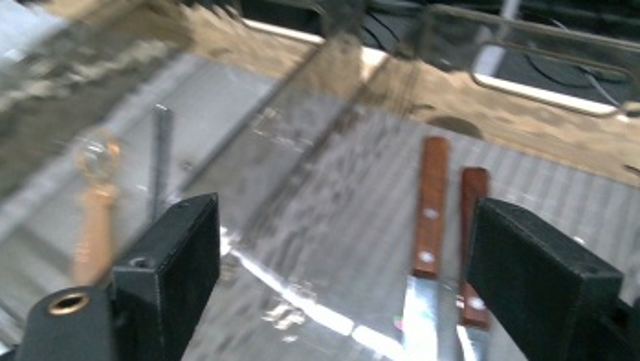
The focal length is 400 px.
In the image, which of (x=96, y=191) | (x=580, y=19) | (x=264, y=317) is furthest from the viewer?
(x=580, y=19)

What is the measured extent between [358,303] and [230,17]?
25.5cm

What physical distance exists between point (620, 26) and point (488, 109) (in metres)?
1.56

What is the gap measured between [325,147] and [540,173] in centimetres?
15.0

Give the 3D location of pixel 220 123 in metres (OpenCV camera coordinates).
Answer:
(-0.076, -0.043, 0.304)

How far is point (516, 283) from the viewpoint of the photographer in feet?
0.27

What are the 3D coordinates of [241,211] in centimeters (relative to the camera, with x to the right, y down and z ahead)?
(-4.3, 1.7, 21.4)

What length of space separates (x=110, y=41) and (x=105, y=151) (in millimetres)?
82

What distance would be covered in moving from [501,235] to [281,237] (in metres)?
0.11

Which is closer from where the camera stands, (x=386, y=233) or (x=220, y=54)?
(x=386, y=233)

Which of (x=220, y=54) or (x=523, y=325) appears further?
(x=220, y=54)

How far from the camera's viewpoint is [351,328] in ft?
0.65

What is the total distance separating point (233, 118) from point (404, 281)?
6.99 inches

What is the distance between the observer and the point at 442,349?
0.19 meters

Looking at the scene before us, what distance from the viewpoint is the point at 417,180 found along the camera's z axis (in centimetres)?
25.5

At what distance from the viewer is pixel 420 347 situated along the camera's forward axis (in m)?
0.19

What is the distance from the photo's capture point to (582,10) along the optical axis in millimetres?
1506

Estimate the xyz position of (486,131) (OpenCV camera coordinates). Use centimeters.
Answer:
(11.3, -3.3, 27.6)

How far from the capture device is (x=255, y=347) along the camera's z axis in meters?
0.19

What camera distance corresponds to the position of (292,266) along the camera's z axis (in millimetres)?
211

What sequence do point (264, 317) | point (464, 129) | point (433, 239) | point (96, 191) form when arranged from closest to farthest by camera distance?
point (264, 317)
point (433, 239)
point (96, 191)
point (464, 129)

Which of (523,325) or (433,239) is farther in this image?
(433,239)

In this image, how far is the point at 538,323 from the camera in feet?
0.25
